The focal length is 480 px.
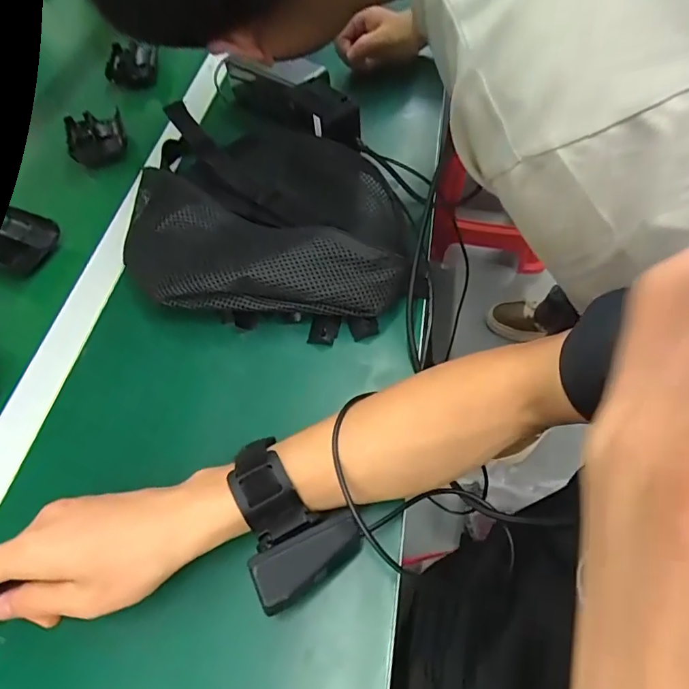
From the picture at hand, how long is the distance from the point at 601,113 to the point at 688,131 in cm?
5.2

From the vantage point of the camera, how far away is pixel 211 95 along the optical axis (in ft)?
2.002

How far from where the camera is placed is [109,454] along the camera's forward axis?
406mm

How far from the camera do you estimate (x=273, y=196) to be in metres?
0.500

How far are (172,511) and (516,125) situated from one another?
30.4 cm

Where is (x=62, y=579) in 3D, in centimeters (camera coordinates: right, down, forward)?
(-16.4, 13.6, 27.9)

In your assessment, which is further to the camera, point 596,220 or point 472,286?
point 472,286

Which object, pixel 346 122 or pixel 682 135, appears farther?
pixel 346 122

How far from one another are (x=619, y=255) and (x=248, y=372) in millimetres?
290

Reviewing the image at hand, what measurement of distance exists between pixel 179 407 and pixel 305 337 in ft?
0.404

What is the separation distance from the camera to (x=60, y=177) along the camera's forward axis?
542 mm

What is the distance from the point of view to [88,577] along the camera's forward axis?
277mm

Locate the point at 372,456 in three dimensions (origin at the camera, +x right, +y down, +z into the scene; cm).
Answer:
(1.7, 6.9, 29.7)

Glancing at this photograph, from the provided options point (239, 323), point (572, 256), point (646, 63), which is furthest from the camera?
point (239, 323)

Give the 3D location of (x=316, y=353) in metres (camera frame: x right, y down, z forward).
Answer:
(-0.024, 0.007, 0.410)

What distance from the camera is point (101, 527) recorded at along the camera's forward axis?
0.282 meters

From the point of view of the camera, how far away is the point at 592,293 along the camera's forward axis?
0.366m

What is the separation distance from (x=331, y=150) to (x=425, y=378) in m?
0.256

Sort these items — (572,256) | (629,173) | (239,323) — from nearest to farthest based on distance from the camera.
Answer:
(629,173), (572,256), (239,323)

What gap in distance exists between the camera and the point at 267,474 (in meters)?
0.299

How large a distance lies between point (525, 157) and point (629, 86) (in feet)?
0.191

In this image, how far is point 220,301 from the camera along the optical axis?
40.0 cm

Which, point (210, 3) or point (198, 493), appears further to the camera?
point (210, 3)
